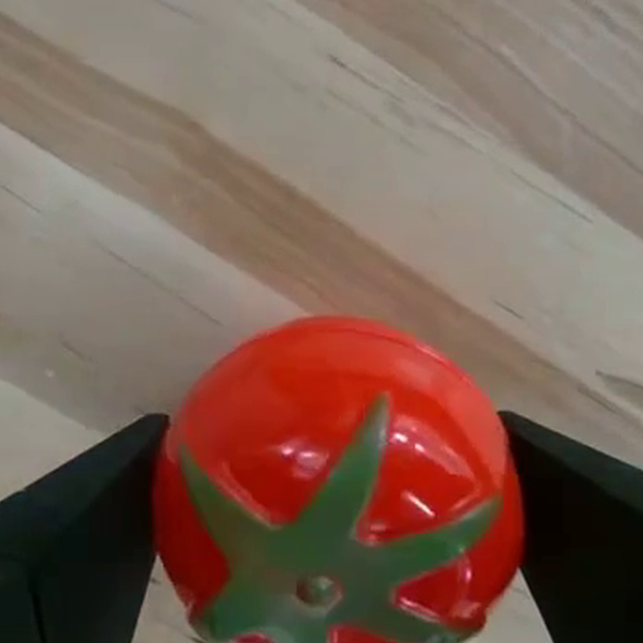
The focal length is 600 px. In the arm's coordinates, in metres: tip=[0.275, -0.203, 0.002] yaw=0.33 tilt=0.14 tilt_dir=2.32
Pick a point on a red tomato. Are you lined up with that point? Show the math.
Red tomato: at (332, 490)
Going straight down, the gripper lands at: (336, 438)
Offset right in the picture ≈ -0.002 m
Offset up in the picture ≈ 0.007 m, after correcting for the viewing angle (in raw pixels, the point is below the landing spot)
Picture right, in the arm's axes = (cos(yaw), sin(yaw)) = (cos(0.33), sin(0.33)) = (0.946, 0.324)
Picture up, in the arm's axes = (-sin(yaw), cos(yaw)) = (-0.324, 0.946)
Move = offset right · picture right + offset up · picture up = -0.002 · (0.946, 0.324) + 0.007 · (-0.324, 0.946) = (-0.004, 0.006) m
Goal = tip + move = (0.275, -0.203) + (-0.004, 0.006) = (0.271, -0.197) m
Length of the move = √((-0.004)² + 0.006²) = 0.007 m
Lined up (within 0.02 m)? 0.007 < 0.02, so yes
